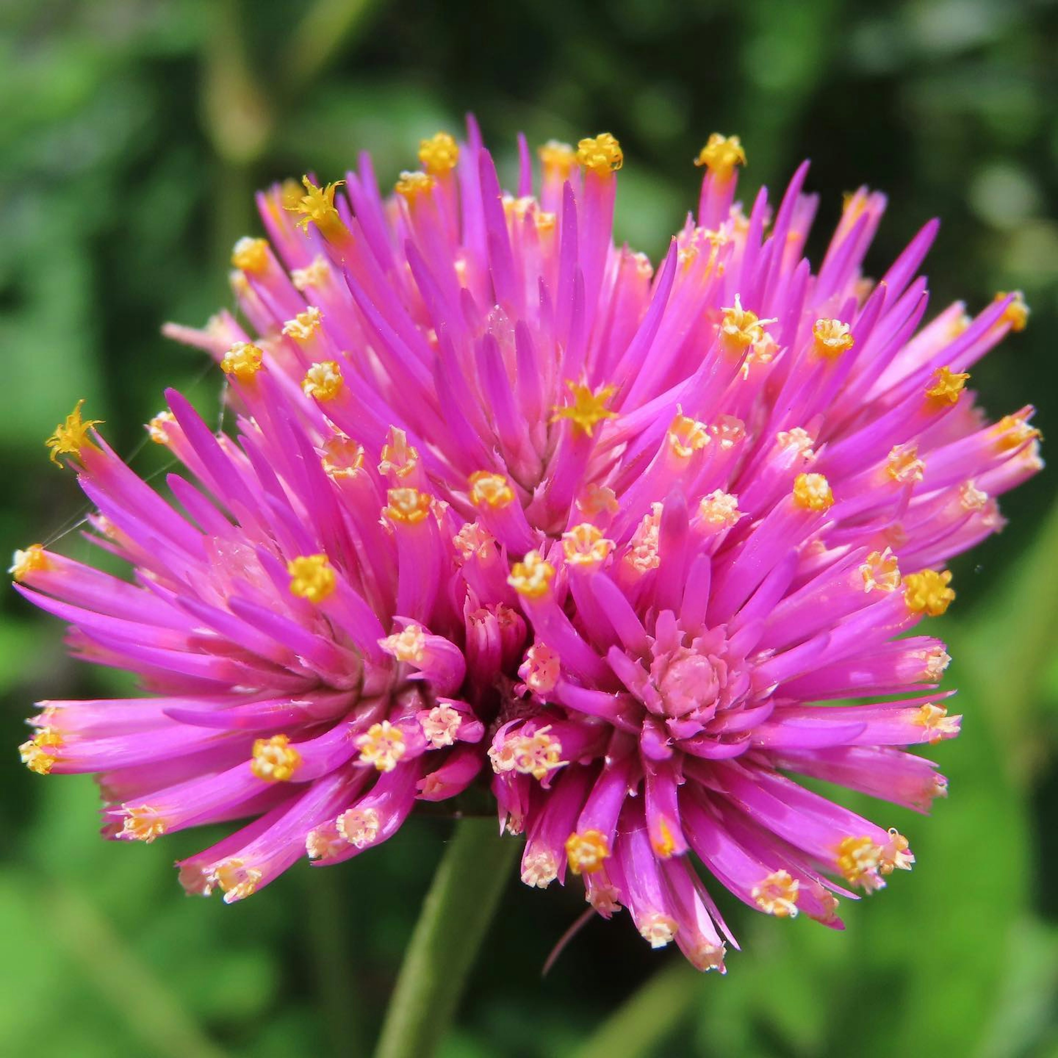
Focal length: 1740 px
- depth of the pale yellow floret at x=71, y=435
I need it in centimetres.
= 5.0
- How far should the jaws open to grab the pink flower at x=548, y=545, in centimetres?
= 2.8
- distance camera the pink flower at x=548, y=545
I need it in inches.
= 1.9
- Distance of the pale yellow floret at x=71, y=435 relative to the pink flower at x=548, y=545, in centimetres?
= 1.4
